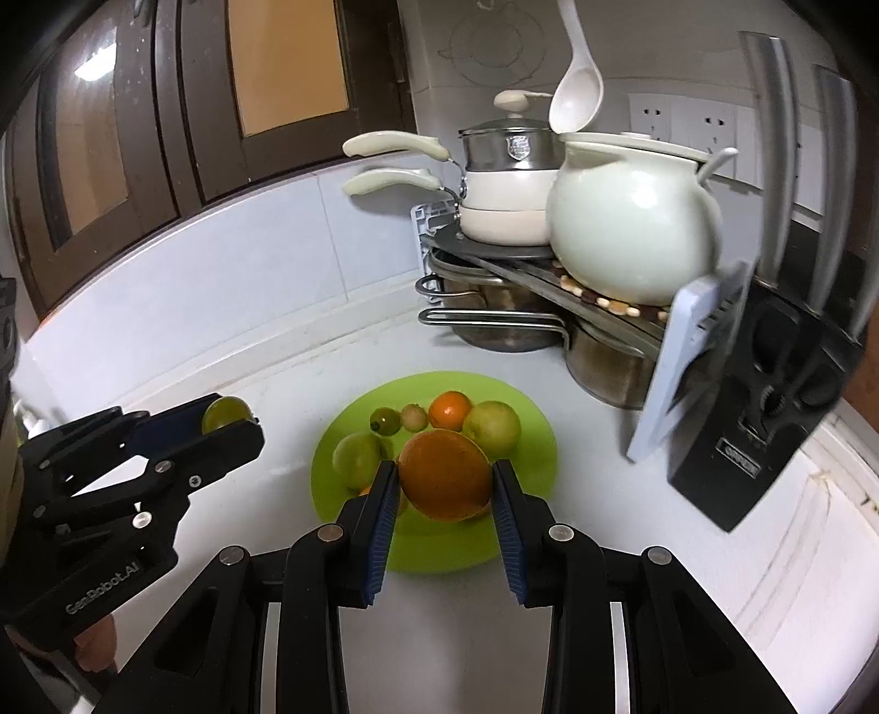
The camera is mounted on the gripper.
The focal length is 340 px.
(1) Would turning the camera left reduce the error in centring the green fruit @ (227, 410)?
Solution: yes
(2) If I poke the left side of the green fruit @ (227, 410), as seen in the image, does it move closer to the orange @ (444, 469)?
Solution: yes
